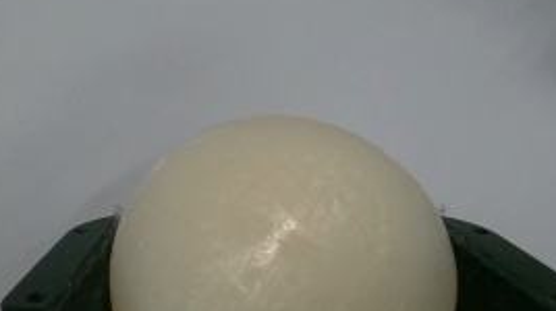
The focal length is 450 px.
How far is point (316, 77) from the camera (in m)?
0.143
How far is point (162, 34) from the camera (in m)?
0.150
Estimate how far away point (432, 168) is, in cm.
12.9
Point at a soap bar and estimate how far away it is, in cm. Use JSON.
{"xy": [283, 264], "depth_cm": 6.8}
